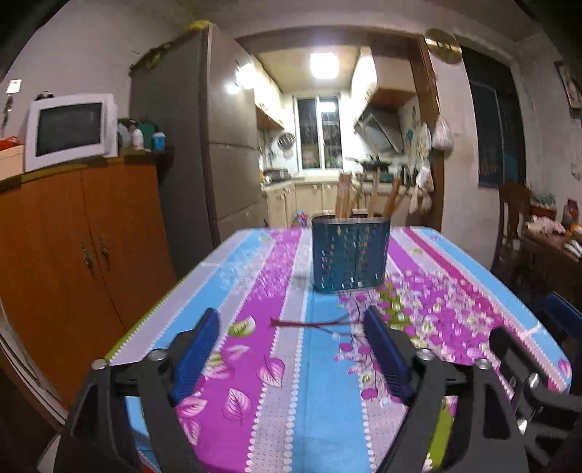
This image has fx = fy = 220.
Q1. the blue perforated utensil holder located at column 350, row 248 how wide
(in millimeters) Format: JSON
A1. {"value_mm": 141}

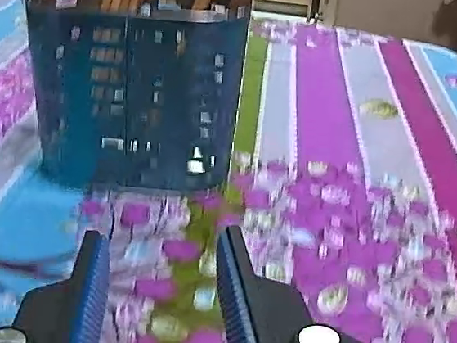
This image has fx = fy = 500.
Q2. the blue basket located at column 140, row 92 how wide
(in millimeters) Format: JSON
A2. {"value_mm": 143}

